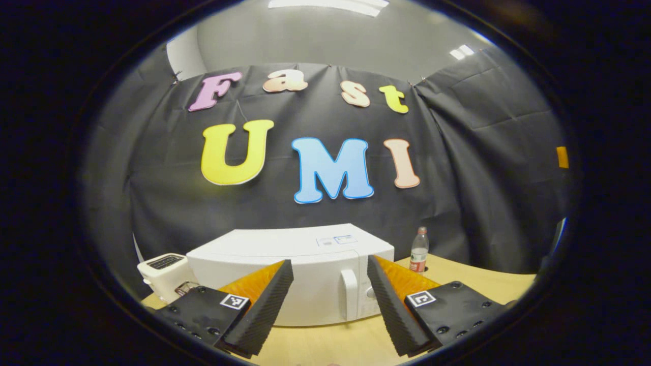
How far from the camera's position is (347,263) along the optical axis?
10.64 inches

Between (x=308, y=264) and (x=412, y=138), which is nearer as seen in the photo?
(x=308, y=264)

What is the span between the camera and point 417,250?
49.2 centimetres

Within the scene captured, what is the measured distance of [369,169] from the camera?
0.796m

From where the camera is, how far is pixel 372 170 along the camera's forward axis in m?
0.799

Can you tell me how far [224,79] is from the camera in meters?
0.698

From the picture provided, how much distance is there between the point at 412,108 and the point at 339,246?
125.7 centimetres

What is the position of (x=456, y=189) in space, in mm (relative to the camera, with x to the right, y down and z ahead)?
(905, 30, 869)

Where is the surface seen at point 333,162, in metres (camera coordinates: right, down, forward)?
(0.031, -0.124, 0.742)

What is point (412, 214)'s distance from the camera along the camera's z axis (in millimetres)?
795

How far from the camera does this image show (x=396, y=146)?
86.4 centimetres

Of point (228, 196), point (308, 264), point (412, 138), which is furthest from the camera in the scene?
point (412, 138)

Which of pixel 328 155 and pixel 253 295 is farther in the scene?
pixel 328 155

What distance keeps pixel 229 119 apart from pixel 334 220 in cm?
78.2

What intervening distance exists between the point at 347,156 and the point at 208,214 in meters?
0.711

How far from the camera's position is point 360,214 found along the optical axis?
745 mm

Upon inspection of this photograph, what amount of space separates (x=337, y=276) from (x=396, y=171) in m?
0.732

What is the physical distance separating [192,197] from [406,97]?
1.596 meters

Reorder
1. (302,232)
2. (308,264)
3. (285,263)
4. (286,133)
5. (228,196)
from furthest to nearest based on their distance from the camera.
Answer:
(286,133), (228,196), (302,232), (308,264), (285,263)

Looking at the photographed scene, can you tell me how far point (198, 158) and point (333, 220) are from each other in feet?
2.374

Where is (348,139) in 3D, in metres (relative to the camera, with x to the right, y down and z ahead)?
(0.107, -0.270, 0.795)

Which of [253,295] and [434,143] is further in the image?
[434,143]

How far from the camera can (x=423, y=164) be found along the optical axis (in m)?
0.900
